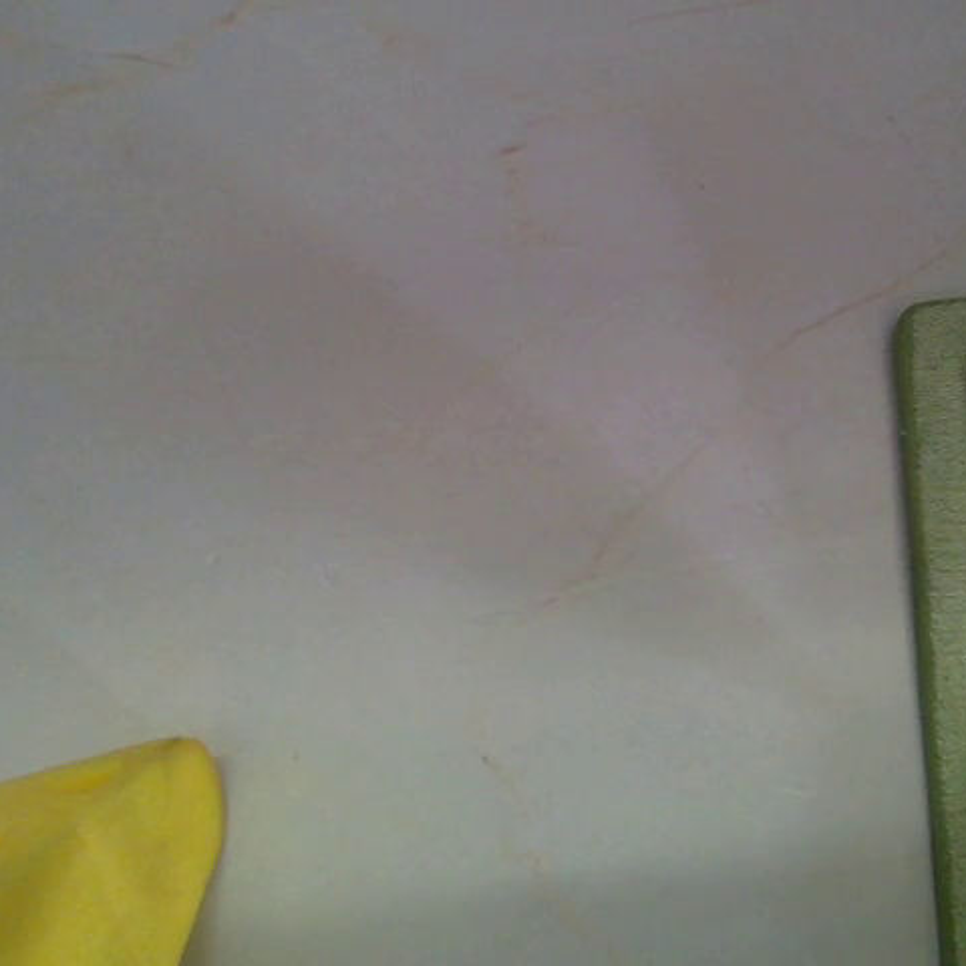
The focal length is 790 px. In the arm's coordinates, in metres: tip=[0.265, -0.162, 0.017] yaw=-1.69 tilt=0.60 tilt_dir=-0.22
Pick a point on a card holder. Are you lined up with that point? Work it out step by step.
Card holder: at (934, 604)
Where the gripper would land if lowered vertically: (603, 768)
Error right in the picture ~ 0.043 m
Error up in the picture ~ 0.019 m
Picture right, in the arm's axes = (cos(yaw), sin(yaw)) = (cos(-1.69), sin(-1.69)) = (-0.119, -0.993)
Picture up, in the arm's axes = (-sin(yaw), cos(yaw)) = (0.993, -0.119)
Move = error right * picture right + error up * picture up = 0.043 * (-0.119, -0.993) + 0.019 * (0.993, -0.119) = (0.014, -0.045) m
New position = tip + move = (0.265, -0.162) + (0.014, -0.045) = (0.279, -0.207) m
Distance to move = sqrt(0.014**2 + (-0.045)**2) = 0.047 m
Lined up (within 0.02 m)? 0.047 >= 0.02, so no
